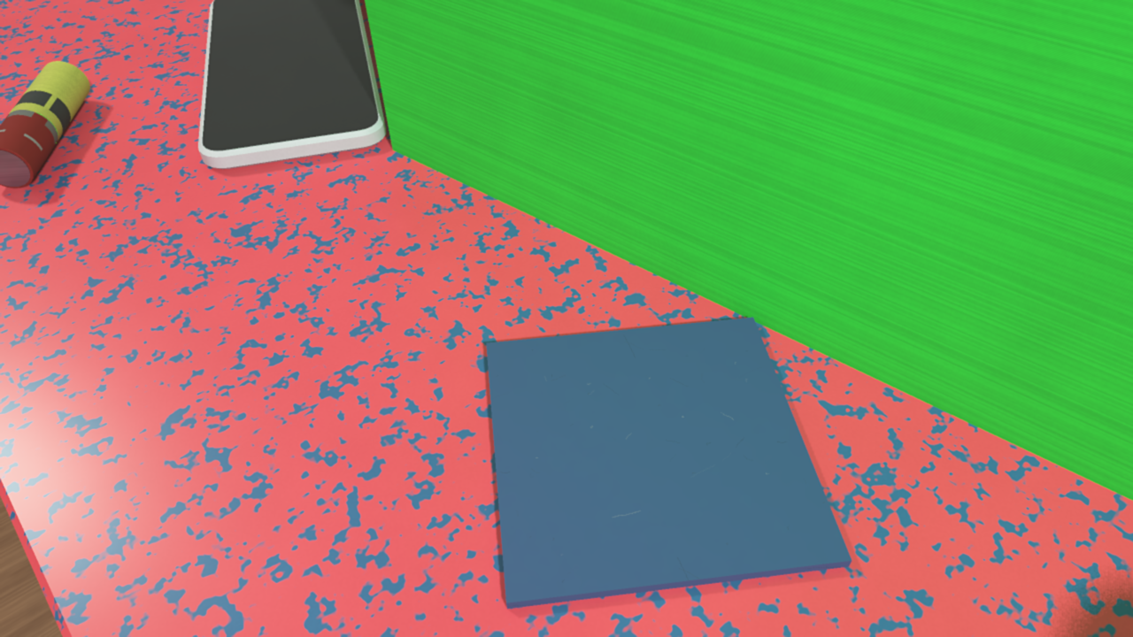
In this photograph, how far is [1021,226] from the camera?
0.185 metres

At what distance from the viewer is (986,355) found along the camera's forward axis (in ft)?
0.693

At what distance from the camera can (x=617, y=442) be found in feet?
0.721

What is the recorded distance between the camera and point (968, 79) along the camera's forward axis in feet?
0.571

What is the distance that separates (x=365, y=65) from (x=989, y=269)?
268mm

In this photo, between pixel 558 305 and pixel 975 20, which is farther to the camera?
pixel 558 305

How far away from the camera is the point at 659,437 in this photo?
22.1 centimetres

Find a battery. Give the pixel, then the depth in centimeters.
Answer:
(39,121), 31.4 centimeters

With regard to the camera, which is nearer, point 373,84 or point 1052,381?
point 1052,381

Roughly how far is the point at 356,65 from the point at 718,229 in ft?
0.647

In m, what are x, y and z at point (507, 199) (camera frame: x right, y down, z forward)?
(-0.021, -0.043, 0.298)

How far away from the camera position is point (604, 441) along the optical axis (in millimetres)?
220

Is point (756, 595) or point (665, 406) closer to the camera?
point (756, 595)

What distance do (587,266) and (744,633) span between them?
5.14 inches

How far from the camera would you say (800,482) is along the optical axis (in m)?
0.211

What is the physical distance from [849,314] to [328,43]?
26.6cm

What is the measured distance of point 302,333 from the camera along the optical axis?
0.833 feet

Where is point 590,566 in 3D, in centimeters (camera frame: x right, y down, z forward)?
(0.6, 5.9, 19.4)
